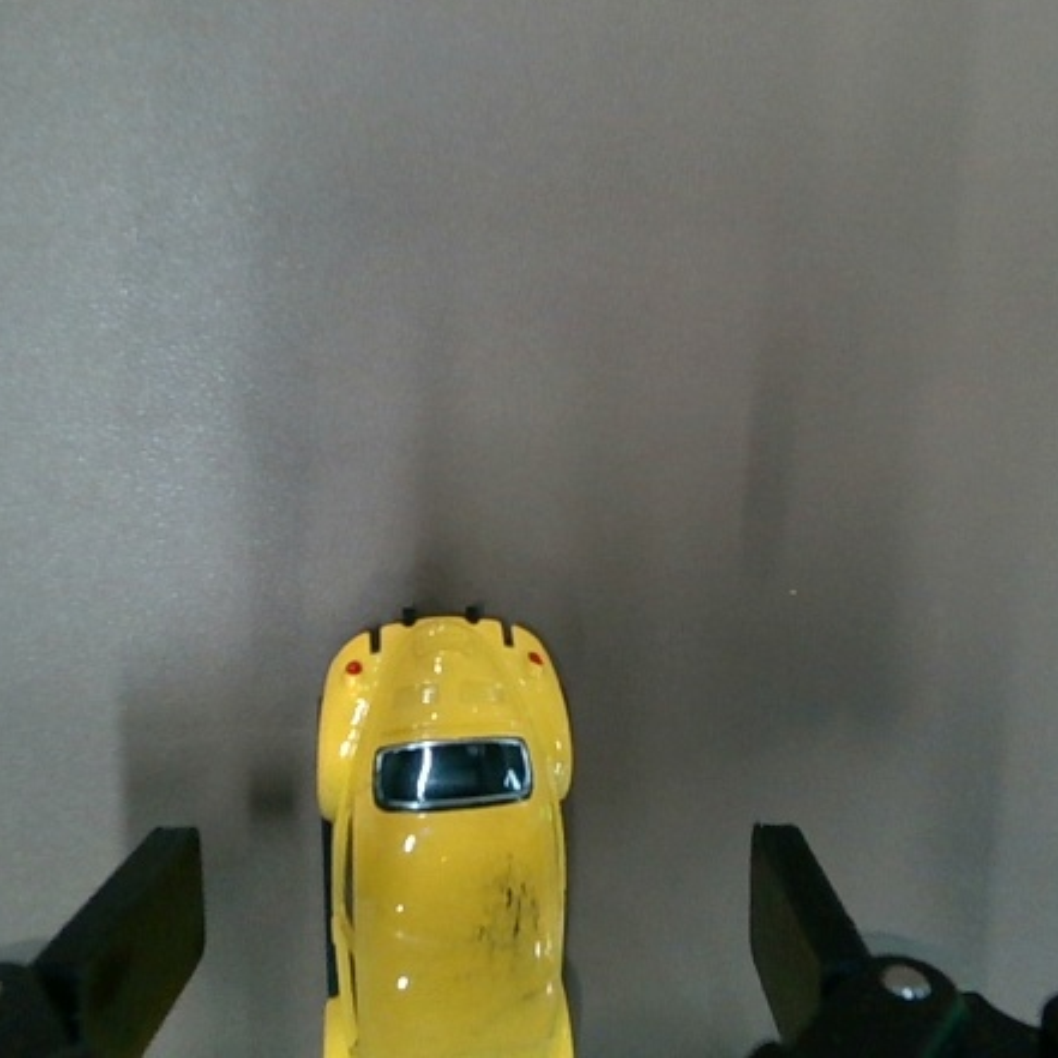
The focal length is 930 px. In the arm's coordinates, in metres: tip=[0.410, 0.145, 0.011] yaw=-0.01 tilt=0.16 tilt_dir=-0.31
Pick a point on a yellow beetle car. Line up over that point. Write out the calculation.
Yellow beetle car: at (447, 864)
Spot straight below the gripper: (479, 844)
Gap right in the image: about -0.006 m
Gap up in the image: about 0.005 m, after correcting for the viewing angle (in raw pixels, the point is below the landing spot)
Image right, in the arm's axes = (cos(yaw), sin(yaw)) = (cos(-0.01), sin(-0.01)) = (1.000, -0.010)
Image up, in the arm's axes = (-sin(yaw), cos(yaw)) = (0.010, 1.000)
Move = gap right * image right + gap up * image up = -0.006 * (1.000, -0.010) + 0.005 * (0.010, 1.000) = (-0.006, 0.005) m
New position = tip + move = (0.410, 0.145) + (-0.006, 0.005) = (0.404, 0.150) m
Length of the move = sqrt((-0.006)^2 + 0.005^2) = 0.008 m
Lined up to begin with (within 0.02 m)? 0.008 < 0.02, so yes
